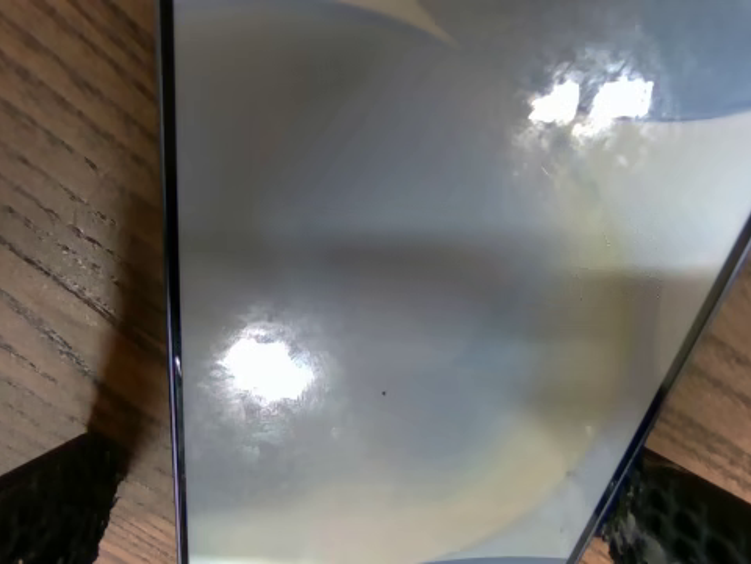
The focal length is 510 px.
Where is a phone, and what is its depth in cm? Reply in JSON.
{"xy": [473, 177], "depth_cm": 7.1}
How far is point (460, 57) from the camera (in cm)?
6.4
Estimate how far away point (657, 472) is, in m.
0.08
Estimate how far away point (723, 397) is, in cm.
8.9
